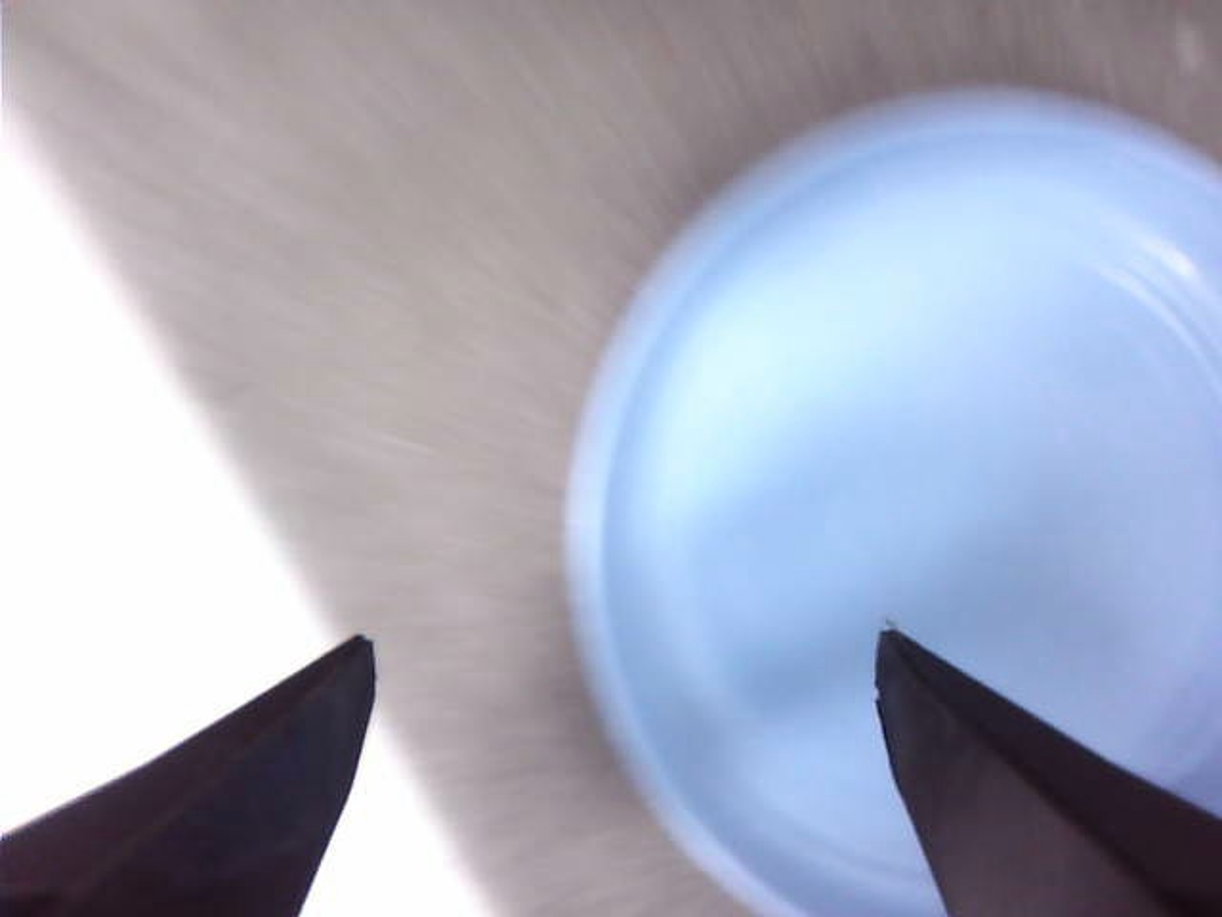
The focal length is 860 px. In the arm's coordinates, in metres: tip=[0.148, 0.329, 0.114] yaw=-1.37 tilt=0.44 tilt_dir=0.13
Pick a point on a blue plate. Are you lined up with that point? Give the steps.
Blue plate: at (905, 392)
Going straight down, the gripper lands at: (617, 608)
Error right in the picture ≈ 0.071 m
Error up in the picture ≈ 0.052 m
Picture right, in the arm's axes = (cos(yaw), sin(yaw)) = (cos(-1.37), sin(-1.37)) = (0.199, -0.980)
Picture up, in the arm's axes = (-sin(yaw), cos(yaw)) = (0.980, 0.199)
Move = error right × picture right + error up × picture up = 0.071 × (0.199, -0.980) + 0.052 × (0.980, 0.199) = (0.065, -0.059) m
Target = tip + move = (0.148, 0.329) + (0.065, -0.059) = (0.213, 0.270) m
Length of the move = √(0.065² + (-0.059)²) = 0.088 m
Lined up (within 0.02 m)? 0.088 ≥ 0.02, so no
